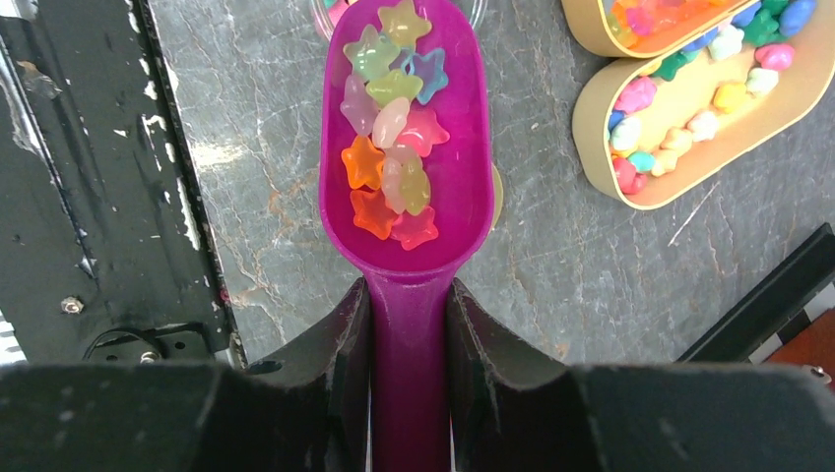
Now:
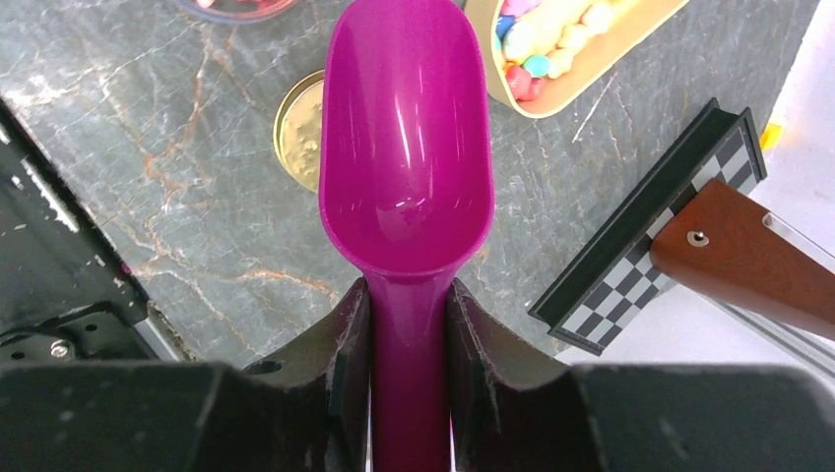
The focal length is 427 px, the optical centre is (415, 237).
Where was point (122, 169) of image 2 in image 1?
[250, 200]
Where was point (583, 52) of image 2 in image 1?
[687, 155]
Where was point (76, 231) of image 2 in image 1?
[196, 249]
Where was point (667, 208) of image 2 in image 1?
[774, 334]
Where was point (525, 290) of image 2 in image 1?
hidden
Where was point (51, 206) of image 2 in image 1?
[185, 223]
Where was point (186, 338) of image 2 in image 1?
hidden
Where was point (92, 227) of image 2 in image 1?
[208, 250]
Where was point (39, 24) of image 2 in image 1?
[229, 72]
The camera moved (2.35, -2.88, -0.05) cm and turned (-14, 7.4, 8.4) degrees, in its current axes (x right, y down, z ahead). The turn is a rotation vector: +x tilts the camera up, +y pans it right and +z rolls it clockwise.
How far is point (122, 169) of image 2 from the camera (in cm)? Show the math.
Match in image 1: (250, 200)
Lens distortion: small
Without the rotation = (250, 200) rotated by (14, -7.4, -8.4) degrees = (161, 117)
Disparity in y = 117 - 169 = -52 px
Pixels from centre = 117 - 237 = -120 px
Depth = (focal length * move down - pixels from centre * move ahead) / disparity = (427 * (-2.88) - (-120) * (-0.05)) / (-52) = (-1229.76 - 6) / (-52) = -1235.76 / (-52) = 23.8 cm
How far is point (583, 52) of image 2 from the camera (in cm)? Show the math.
Match in image 1: (687, 155)
Lens distortion: small
Without the rotation = (687, 155) rotated by (14, -7.4, -8.4) degrees = (613, 13)
Disparity in y = 13 - 52 = -39 px
Pixels from centre = 13 - 237 = -224 px
Depth = (focal length * move down - pixels from centre * move ahead) / disparity = (427 * (-2.88) - (-224) * (-0.05)) / (-39) = (-1229.76 - 11.2) / (-39) = -1240.96 / (-39) = 31.8 cm
